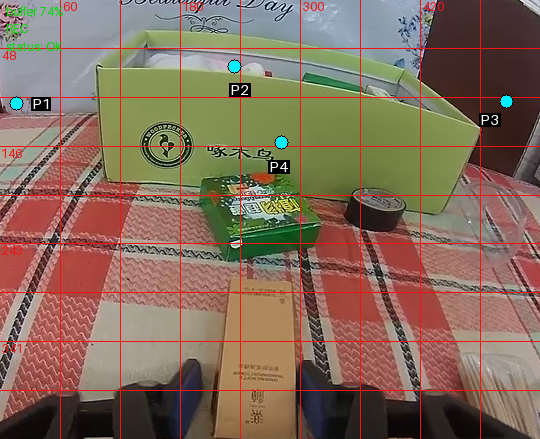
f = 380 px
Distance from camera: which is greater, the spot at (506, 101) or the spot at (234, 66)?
the spot at (506, 101)

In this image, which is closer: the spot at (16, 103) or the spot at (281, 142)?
the spot at (281, 142)

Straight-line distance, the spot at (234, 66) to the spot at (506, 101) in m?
roughly 0.353 m

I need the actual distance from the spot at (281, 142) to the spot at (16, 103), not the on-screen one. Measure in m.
roughly 0.337 m

